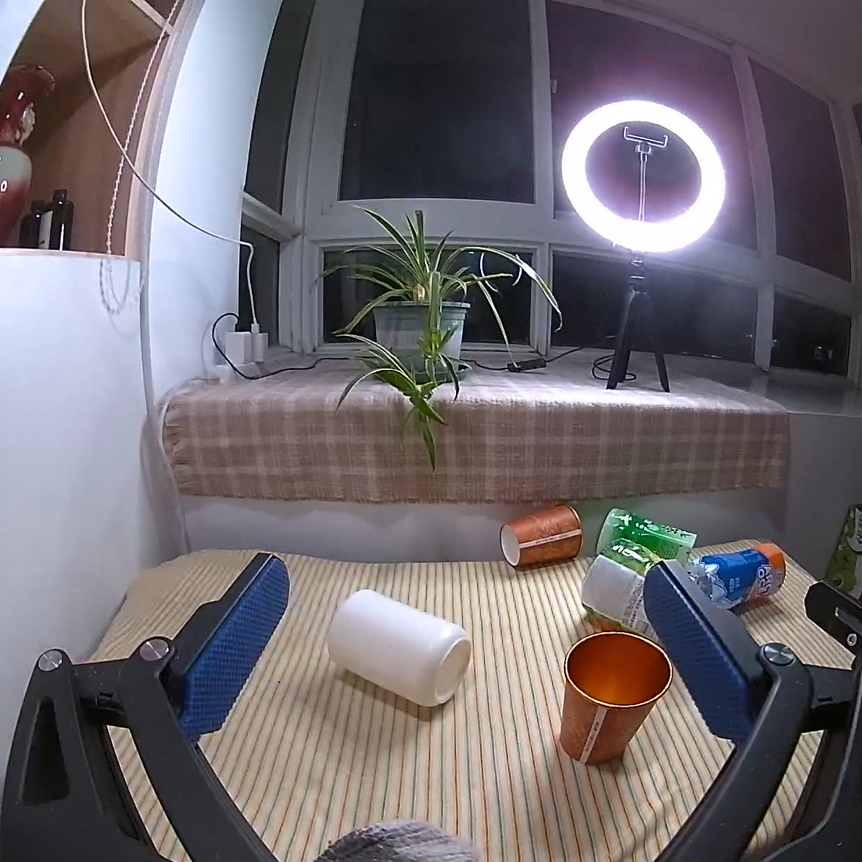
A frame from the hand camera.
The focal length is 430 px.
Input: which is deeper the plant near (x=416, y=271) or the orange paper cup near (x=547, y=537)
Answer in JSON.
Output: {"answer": "plant"}
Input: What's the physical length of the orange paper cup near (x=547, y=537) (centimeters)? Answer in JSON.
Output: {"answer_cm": 9.9}
